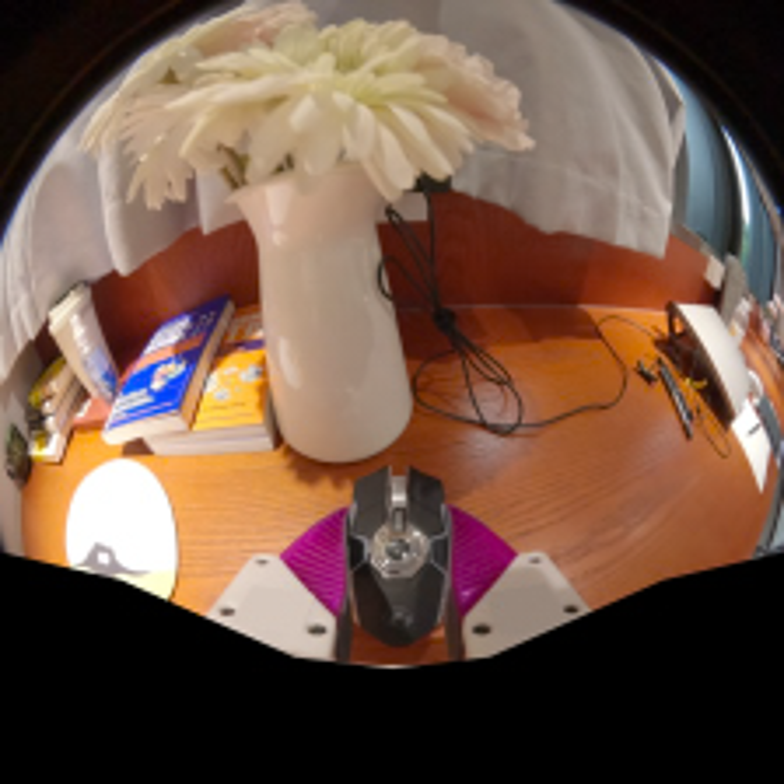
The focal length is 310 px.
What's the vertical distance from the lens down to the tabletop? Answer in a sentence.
It's 0.226 m up.
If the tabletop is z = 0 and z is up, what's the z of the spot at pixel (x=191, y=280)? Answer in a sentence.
It's 0.101 m up.
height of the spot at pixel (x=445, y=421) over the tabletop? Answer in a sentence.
It's 0.000 m up.
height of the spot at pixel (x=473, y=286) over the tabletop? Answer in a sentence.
It's 0.036 m up.
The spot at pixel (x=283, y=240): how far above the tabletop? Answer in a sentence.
It's 0.182 m up.
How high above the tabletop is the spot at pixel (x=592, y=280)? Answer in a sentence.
Its height is 0.055 m.
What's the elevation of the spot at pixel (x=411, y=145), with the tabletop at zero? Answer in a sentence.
It's 0.229 m up.
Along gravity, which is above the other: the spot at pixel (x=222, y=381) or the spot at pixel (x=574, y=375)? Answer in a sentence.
It's the spot at pixel (x=222, y=381).
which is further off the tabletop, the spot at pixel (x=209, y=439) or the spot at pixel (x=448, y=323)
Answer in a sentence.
It's the spot at pixel (x=448, y=323).
